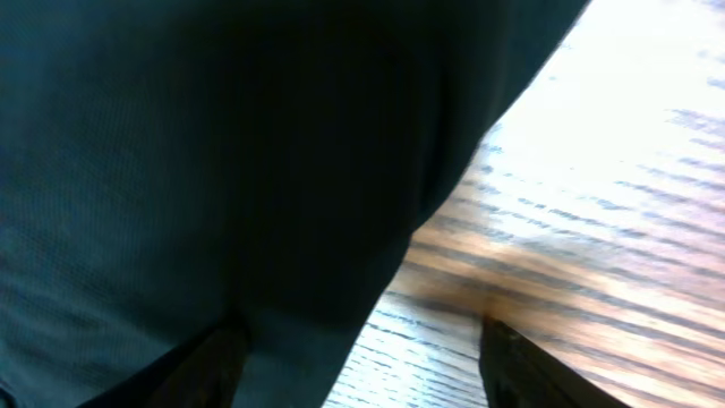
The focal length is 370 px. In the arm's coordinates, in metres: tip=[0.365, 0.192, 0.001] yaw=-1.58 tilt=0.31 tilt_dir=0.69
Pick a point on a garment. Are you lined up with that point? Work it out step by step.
Garment: pixel (240, 135)
Going straight down, the gripper lands at: (366, 320)
Gap right in the picture: about -0.030 m
Gap up in the picture: about 0.051 m
Picture right, in the arm's axes = (cos(yaw), sin(yaw)) = (cos(-1.58), sin(-1.58)) = (-0.009, -1.000)
Picture up, in the arm's axes = (-sin(yaw), cos(yaw)) = (1.000, -0.009)
Move = gap right * picture right + gap up * picture up = -0.030 * (-0.009, -1.000) + 0.051 * (1.000, -0.009) = (0.051, 0.030) m
New position = tip + move = (0.365, 0.192) + (0.051, 0.030) = (0.416, 0.222) m
Length of the move = sqrt(0.051^2 + 0.030^2) = 0.059 m
Lined up (within 0.02 m)? 0.059 >= 0.02, so no
